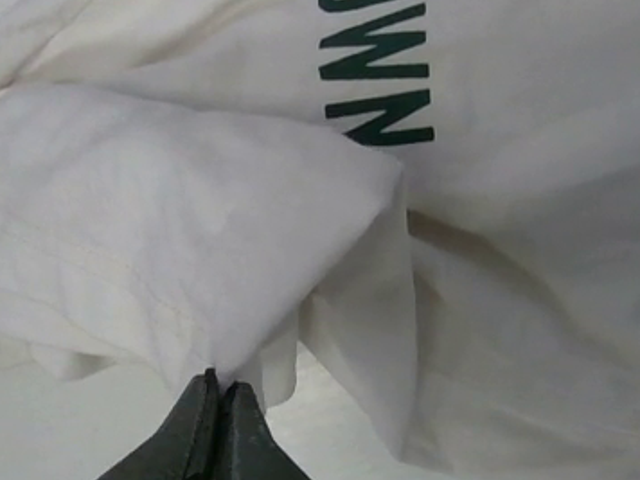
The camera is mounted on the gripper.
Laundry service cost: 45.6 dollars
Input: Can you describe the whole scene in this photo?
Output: Pale, off-white fabric with dark green printed letters fills most of the view, lying folded and creased on a light surface. The dark tips of a gripper come in from the bottom edge, right by the edge of a fold.
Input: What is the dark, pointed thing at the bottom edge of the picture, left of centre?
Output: It is the tip of the robot's gripper.
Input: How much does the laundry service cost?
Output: 45.6 dollars
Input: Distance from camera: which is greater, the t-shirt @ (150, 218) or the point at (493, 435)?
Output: The point at (493, 435), it's more distant.
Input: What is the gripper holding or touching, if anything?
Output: The edge of the pale fabric
